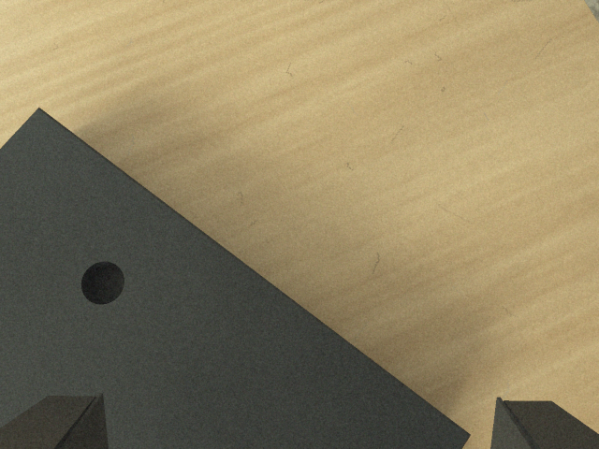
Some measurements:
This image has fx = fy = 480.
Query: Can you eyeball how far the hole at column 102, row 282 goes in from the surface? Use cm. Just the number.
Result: 0.7
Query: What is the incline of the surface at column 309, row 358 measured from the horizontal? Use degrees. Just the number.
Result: 0
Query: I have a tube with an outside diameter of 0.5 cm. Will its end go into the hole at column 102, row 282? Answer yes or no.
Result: yes
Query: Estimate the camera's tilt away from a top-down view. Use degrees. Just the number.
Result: 12
